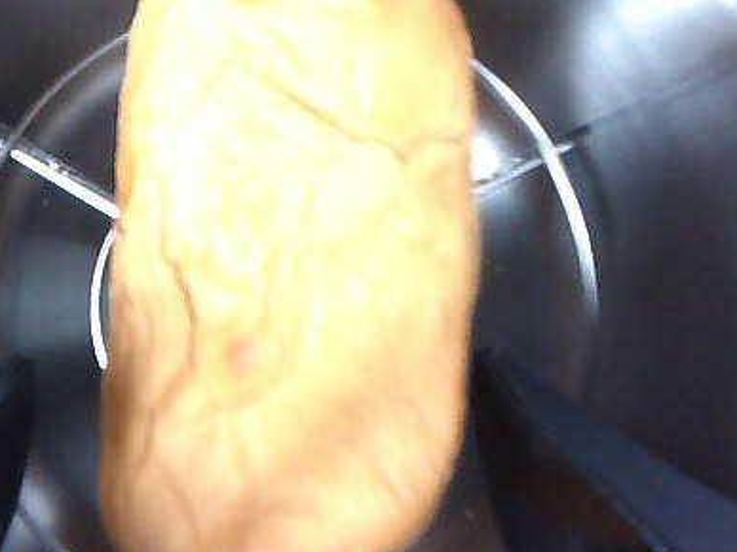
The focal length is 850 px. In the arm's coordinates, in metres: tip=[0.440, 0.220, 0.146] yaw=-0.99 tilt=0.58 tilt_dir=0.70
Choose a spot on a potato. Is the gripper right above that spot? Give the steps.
Potato: pixel (285, 247)
Going straight down, the gripper lands at: (259, 382)
Offset right in the picture ≈ 0.005 m
Offset up in the picture ≈ 0.016 m
Picture right, in the arm's axes = (cos(yaw), sin(yaw)) = (cos(-0.99), sin(-0.99)) = (0.549, -0.836)
Picture up, in the arm's axes = (-sin(yaw), cos(yaw)) = (0.836, 0.549)
Move = offset right × picture right + offset up × picture up = 0.005 × (0.549, -0.836) + 0.016 × (0.836, 0.549) = (0.016, 0.005) m
New position = tip + move = (0.440, 0.220) + (0.016, 0.005) = (0.456, 0.225) m
Distance to move = √(0.016² + 0.005²) = 0.017 m
Lined up (within 0.02 m)? 0.017 < 0.02, so yes
